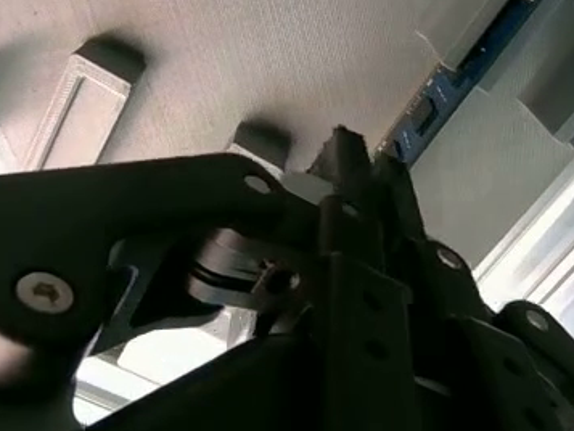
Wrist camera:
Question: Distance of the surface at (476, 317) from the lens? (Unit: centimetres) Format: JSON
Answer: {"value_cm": 11}

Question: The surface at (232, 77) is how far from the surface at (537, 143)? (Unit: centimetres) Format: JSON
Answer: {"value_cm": 9}

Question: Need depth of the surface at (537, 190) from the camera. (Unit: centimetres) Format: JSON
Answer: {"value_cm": 19}

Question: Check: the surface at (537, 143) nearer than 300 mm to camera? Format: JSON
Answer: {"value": true}

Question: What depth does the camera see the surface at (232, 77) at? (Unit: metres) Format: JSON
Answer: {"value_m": 0.18}

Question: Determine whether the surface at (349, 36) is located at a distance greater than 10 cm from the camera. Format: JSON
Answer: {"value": true}

